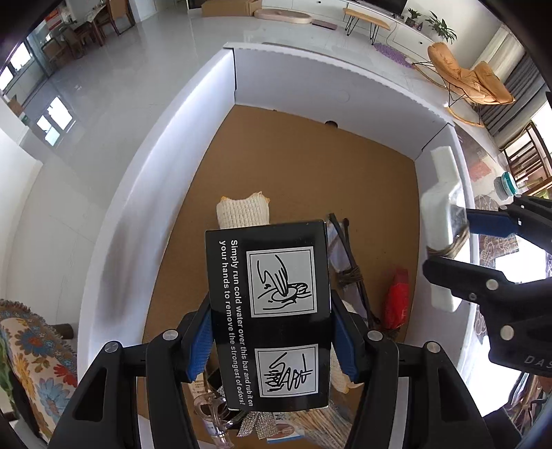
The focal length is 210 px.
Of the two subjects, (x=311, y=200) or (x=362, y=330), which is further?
(x=311, y=200)

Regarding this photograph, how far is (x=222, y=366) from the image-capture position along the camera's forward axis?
0.092 metres

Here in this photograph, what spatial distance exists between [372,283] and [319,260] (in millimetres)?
159

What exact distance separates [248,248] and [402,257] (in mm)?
220

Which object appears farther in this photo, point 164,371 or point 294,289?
point 294,289

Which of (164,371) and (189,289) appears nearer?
(164,371)

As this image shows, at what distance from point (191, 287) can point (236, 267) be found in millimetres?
134

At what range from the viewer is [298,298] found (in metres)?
0.095

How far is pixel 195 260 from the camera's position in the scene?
214 millimetres

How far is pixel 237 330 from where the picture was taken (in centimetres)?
9.3

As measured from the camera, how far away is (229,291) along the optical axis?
96 millimetres

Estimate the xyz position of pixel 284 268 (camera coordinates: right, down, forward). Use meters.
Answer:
(0.006, 0.014, 0.097)

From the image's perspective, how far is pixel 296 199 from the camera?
9.34 inches

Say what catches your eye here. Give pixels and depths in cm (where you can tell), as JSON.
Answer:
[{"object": "red packet", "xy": [396, 296]}, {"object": "white carton", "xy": [165, 145]}, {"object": "black box", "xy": [272, 314], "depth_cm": 9.4}, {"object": "cream knitted cloth", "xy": [243, 212]}]

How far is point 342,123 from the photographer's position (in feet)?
0.868

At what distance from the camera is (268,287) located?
9.6 cm

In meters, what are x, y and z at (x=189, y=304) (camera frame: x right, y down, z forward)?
(-0.086, 0.068, 0.202)
